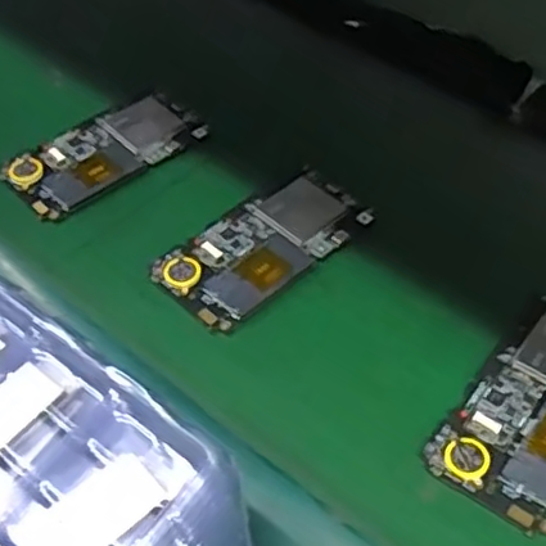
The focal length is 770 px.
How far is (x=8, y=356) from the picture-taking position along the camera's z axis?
0.991 feet

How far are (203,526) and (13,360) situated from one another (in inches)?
4.07

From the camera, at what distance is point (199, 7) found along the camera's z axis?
752 mm

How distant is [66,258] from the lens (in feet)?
1.467

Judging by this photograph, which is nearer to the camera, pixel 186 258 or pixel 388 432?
pixel 388 432

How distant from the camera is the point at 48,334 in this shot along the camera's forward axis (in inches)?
11.91

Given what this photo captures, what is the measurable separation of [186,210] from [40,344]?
0.184m

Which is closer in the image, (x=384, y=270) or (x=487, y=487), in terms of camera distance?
(x=487, y=487)

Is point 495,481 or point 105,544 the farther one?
point 495,481

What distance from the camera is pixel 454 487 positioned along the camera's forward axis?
34.6 centimetres

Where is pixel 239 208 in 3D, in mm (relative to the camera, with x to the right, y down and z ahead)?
(-20, -38, 465)

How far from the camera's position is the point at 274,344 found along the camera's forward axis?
1.328 feet

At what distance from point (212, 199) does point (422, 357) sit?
166 mm

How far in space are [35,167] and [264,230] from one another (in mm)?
154

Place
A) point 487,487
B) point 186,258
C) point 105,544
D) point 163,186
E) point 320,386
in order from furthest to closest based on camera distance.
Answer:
1. point 163,186
2. point 186,258
3. point 320,386
4. point 487,487
5. point 105,544

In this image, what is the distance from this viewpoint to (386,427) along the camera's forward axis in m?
0.370

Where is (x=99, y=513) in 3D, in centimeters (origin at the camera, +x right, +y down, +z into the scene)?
(-5.9, 8.2, 26.0)

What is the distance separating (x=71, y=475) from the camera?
0.271 m

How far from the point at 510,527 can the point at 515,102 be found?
1.007 feet

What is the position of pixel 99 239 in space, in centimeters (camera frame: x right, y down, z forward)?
(-10.2, -1.9, 45.7)

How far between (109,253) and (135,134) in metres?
0.099

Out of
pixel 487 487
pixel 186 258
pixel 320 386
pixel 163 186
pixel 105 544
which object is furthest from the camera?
pixel 163 186

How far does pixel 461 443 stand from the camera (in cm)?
35.6
